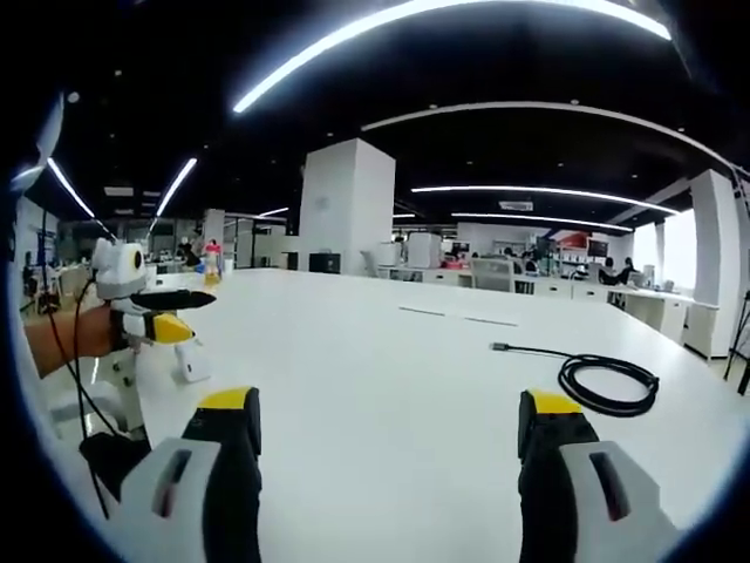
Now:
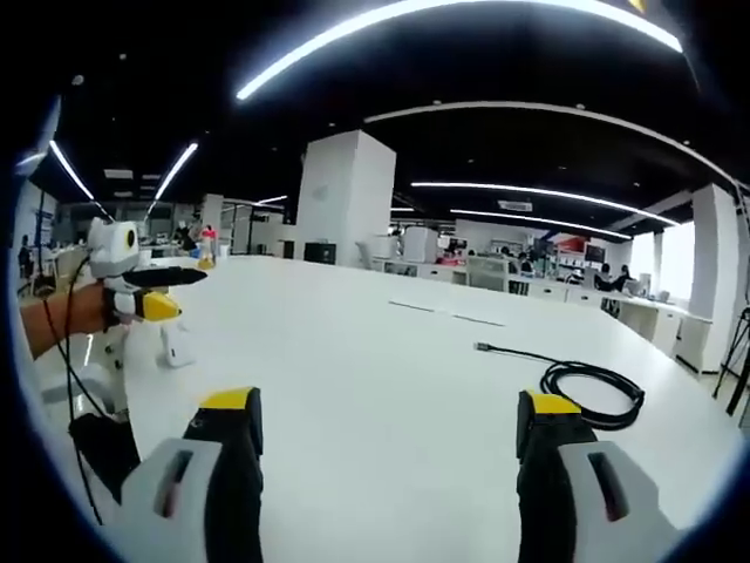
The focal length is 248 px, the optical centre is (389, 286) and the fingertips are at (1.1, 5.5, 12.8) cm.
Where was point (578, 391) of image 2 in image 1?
[594, 382]
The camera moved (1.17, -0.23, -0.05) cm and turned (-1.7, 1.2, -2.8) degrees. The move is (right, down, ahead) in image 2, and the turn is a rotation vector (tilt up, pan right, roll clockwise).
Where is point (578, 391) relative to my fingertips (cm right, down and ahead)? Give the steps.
In image 1: (594, 382)
Lens distortion: too large to triangulate
Depth by eye ≈ 21.0 cm
Right of the camera ≈ 22.5 cm
Down from the camera ≈ 12.6 cm
From the fingertips = (right, down, depth) − fingertips = (22.5, 12.6, 21.0) − (1.1, 5.5, 12.8) = (21.4, 7.1, 8.2) cm
Between the fingers? no
